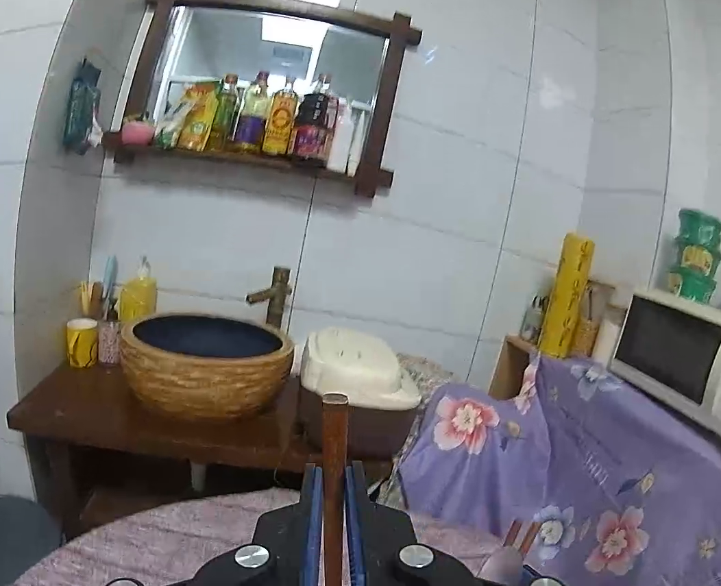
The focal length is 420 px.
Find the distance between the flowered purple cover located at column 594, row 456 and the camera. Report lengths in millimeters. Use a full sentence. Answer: The camera sees the flowered purple cover located at column 594, row 456 at a depth of 835 mm.
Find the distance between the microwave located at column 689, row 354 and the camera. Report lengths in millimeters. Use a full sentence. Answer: The camera sees the microwave located at column 689, row 354 at a depth of 741 mm.
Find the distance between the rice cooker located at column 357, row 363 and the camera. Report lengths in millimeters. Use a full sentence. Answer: The camera sees the rice cooker located at column 357, row 363 at a depth of 736 mm.
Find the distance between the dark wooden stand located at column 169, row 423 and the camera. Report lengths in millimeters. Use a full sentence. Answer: The camera sees the dark wooden stand located at column 169, row 423 at a depth of 724 mm.
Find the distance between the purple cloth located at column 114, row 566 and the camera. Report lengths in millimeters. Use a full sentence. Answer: The camera sees the purple cloth located at column 114, row 566 at a depth of 349 mm.
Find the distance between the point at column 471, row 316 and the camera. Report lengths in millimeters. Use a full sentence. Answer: The camera sees the point at column 471, row 316 at a depth of 1298 mm.
